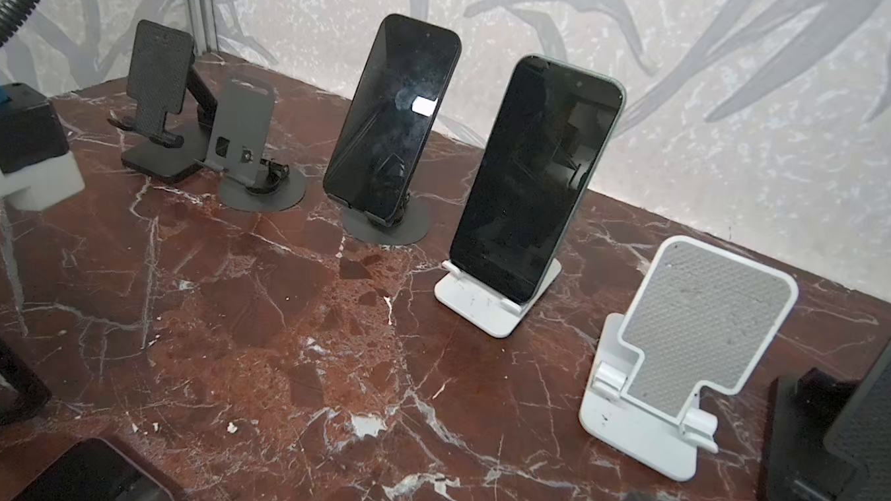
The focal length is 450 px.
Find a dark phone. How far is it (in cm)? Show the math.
Location: (562, 106)
Edges: (482, 159), (580, 197)
Span in pixels = √((580 − 482)² + (197 − 159)²) = 105 px
Physical span ≈ 6.9 cm
Depth = focal length × physical span ÷ span in pixels = 450 × 6.9 ÷ 105 = 29.6 cm
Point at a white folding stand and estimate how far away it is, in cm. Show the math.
Location: (712, 304)
Edges: (626, 453), (730, 252)
Span in pixels = √((730 − 626)² + (453 − 252)²) = 226 px
Physical span ≈ 12.2 cm
Depth = focal length × physical span ÷ span in pixels = 450 × 12.2 ÷ 226 = 24.3 cm
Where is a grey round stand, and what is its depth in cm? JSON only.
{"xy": [408, 232], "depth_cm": 40.9}
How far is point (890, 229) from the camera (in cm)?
41.2
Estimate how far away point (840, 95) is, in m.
0.391
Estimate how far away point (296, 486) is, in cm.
23.9
